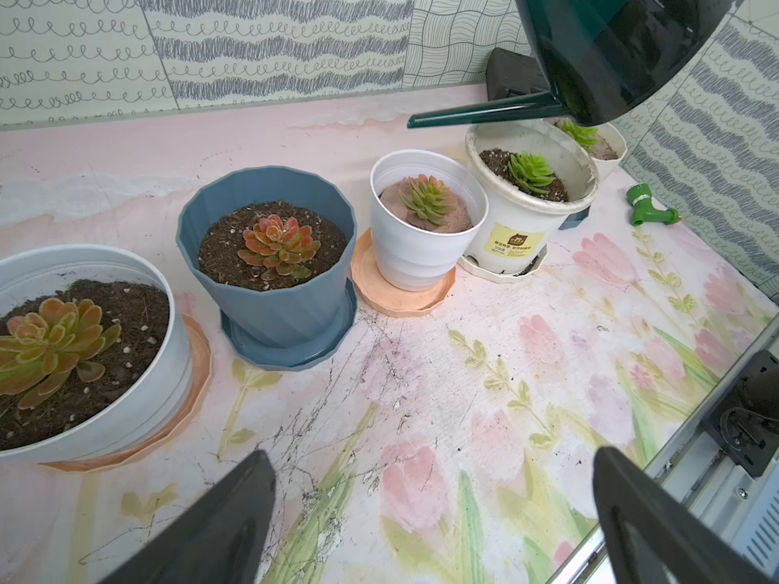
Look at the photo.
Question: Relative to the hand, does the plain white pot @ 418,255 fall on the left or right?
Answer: left

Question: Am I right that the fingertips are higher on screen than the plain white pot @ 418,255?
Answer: no

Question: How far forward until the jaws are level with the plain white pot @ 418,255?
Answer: about 25.5 centimetres

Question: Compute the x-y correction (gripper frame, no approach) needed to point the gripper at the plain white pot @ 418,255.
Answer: left by 1.6 centimetres and down by 4.8 centimetres

